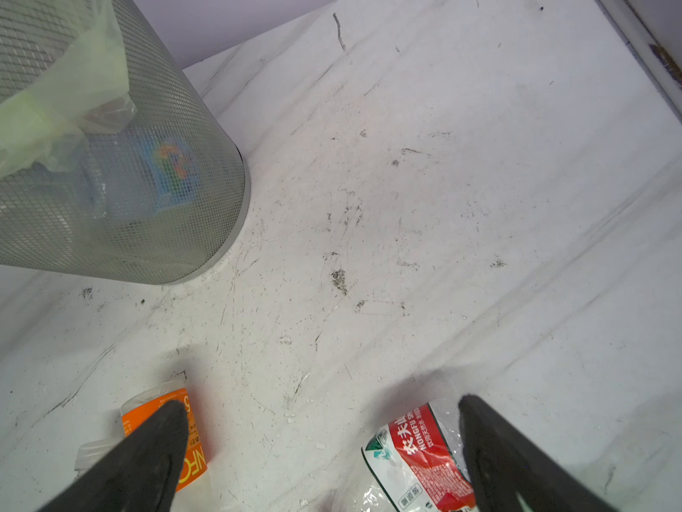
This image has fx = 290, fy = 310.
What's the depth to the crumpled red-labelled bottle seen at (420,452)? About 0.220 metres
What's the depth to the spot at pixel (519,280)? About 0.283 metres
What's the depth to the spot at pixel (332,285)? About 0.314 metres
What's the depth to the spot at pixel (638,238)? About 0.275 metres
